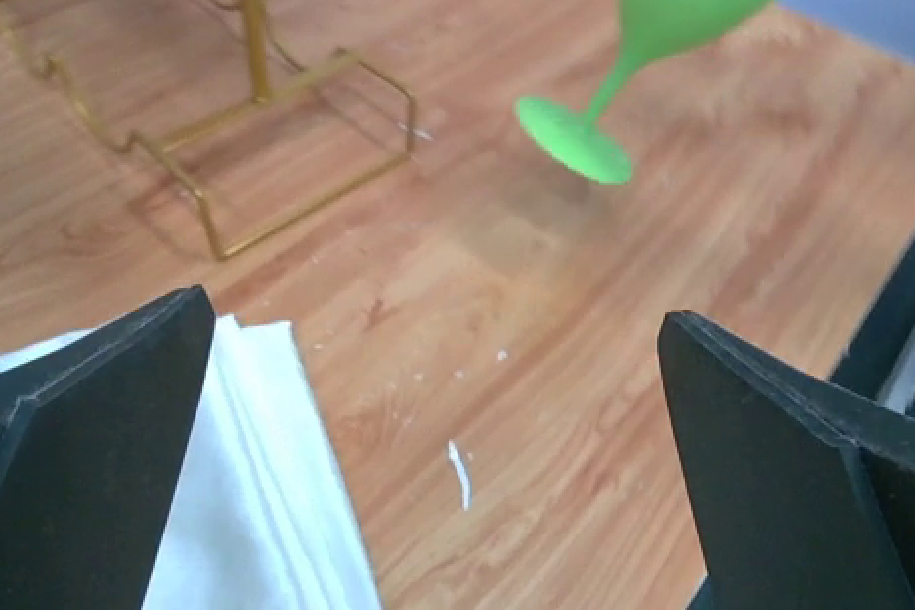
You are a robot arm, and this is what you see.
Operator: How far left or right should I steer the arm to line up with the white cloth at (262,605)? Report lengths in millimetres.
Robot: 65 mm to the left
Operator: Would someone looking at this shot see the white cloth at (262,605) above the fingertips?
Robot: no
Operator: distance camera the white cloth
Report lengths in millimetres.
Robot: 292 mm
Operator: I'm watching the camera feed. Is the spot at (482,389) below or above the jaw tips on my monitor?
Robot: below
